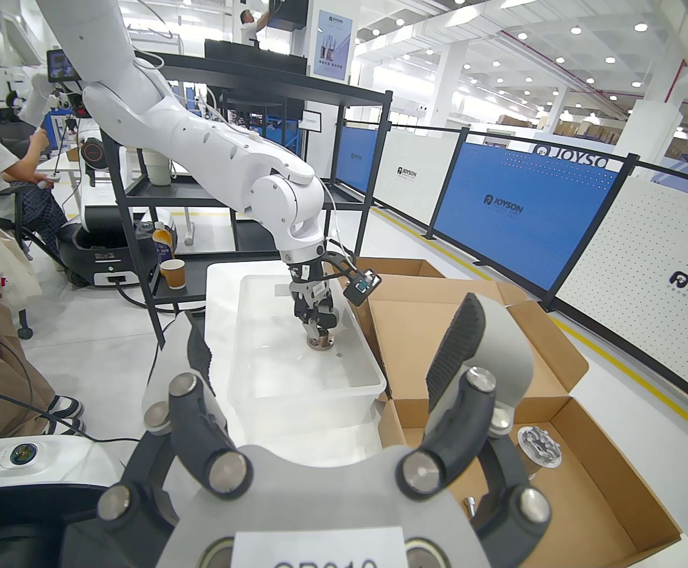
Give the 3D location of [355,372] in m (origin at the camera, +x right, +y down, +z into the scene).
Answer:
(0.031, 0.163, 0.434)

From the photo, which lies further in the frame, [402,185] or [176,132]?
[402,185]

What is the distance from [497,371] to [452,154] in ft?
10.023

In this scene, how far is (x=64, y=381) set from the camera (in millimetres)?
1022

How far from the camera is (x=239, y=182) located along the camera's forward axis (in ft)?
1.189

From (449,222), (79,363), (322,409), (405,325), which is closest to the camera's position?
(322,409)

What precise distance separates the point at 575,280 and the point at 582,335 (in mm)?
390

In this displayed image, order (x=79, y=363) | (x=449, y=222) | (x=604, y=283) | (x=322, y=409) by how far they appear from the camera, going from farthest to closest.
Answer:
(x=449, y=222) > (x=604, y=283) > (x=79, y=363) > (x=322, y=409)

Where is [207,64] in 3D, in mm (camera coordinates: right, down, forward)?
(-338, -554, 643)

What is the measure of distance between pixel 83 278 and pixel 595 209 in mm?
3272

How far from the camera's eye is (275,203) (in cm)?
36.5

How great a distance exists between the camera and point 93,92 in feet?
1.033

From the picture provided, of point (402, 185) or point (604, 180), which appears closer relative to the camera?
point (604, 180)

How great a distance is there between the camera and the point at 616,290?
5.034 feet

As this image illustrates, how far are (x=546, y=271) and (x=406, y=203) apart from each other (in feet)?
6.104

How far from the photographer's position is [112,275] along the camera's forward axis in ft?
5.143

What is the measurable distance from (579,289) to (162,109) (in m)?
2.435

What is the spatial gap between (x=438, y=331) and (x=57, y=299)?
205.0 centimetres

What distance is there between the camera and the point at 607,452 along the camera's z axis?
1.070 ft

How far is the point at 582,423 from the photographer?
0.367 m

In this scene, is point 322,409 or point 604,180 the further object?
point 604,180

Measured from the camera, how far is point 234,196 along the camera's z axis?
1.243 feet

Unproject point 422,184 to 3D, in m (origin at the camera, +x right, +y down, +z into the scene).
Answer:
(1.031, -1.101, 3.067)
